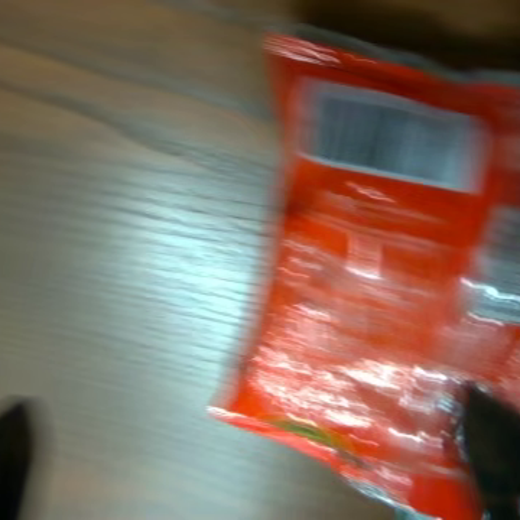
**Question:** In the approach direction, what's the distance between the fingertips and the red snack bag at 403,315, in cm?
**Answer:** ~6.0 cm

